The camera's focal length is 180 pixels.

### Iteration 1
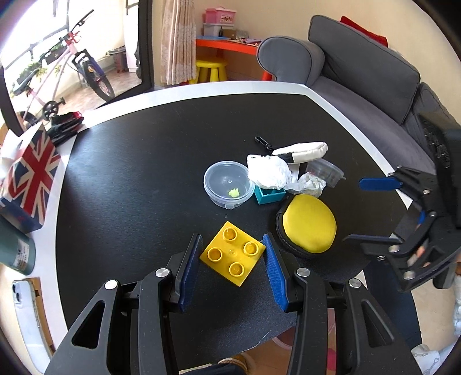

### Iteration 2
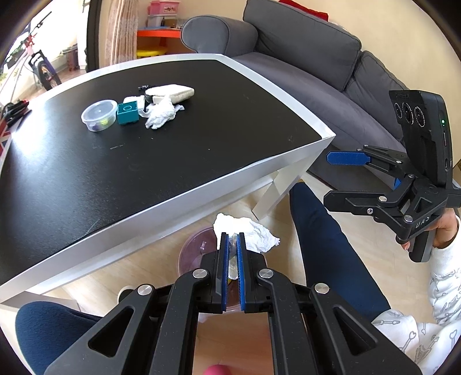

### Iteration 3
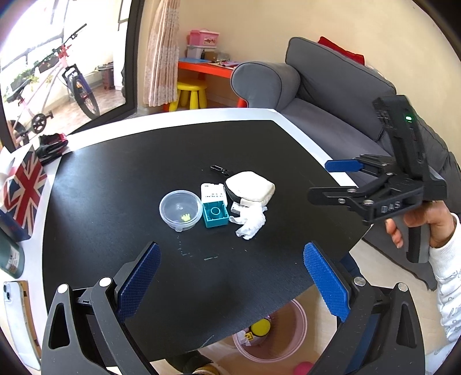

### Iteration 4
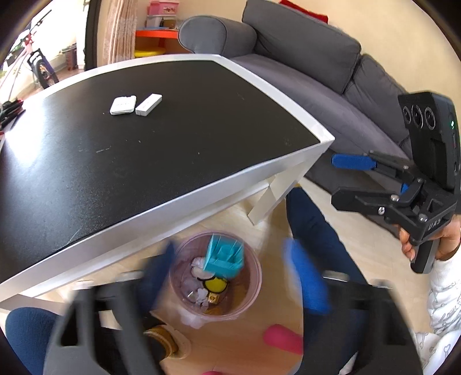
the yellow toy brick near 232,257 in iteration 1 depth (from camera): 10.4 centimetres
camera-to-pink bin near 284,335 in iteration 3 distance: 43.9 centimetres
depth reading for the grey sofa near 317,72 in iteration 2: 83.4 centimetres
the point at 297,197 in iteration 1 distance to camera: 19.9 centimetres
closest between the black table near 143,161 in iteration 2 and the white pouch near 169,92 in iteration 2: the black table
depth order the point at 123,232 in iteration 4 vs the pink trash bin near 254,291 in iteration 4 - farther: the pink trash bin near 254,291 in iteration 4
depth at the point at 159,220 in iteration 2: 18.6 centimetres
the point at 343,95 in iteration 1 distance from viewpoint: 61.3 centimetres
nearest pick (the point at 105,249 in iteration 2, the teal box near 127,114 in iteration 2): the point at 105,249 in iteration 2
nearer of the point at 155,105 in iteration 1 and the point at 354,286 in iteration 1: the point at 354,286 in iteration 1
